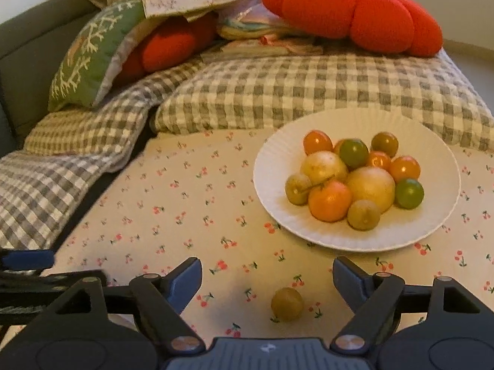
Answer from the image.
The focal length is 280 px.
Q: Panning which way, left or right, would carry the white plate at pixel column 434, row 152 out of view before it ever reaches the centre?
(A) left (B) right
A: (A)
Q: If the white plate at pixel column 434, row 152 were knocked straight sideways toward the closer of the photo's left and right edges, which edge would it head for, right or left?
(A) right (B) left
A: (A)
